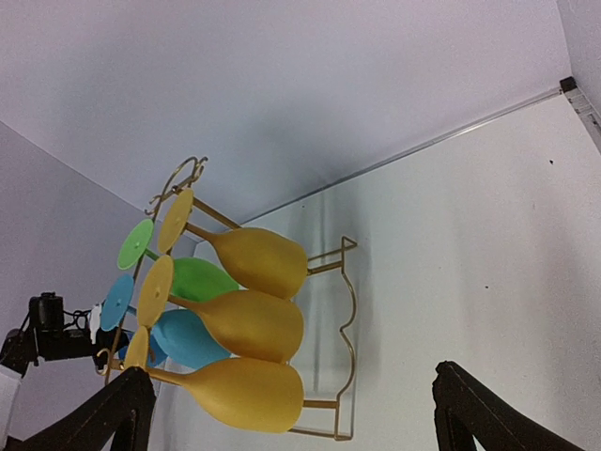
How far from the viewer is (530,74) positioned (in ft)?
1.39

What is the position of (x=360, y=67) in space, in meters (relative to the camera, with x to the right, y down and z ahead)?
(0.111, -0.268, 0.492)

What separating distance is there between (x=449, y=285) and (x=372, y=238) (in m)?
0.18

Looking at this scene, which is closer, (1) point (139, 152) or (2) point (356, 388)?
(2) point (356, 388)

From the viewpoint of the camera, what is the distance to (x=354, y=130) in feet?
2.00

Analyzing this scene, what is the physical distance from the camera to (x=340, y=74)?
20.11 inches

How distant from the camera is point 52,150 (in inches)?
29.17

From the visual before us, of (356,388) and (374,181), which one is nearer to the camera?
(356,388)

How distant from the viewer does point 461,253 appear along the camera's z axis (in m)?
0.44

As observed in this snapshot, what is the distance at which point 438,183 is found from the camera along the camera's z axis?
525 millimetres

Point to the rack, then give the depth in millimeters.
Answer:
(354,308), 524 millimeters

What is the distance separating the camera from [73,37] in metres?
0.45

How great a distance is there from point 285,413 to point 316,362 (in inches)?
9.83

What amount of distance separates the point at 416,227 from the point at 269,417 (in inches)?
14.91

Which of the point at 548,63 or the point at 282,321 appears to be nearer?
the point at 282,321

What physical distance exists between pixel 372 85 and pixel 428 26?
14.8 cm

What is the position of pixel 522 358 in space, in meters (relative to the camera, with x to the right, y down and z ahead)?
(0.282, 0.163, 0.306)

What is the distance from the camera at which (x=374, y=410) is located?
41.0 centimetres
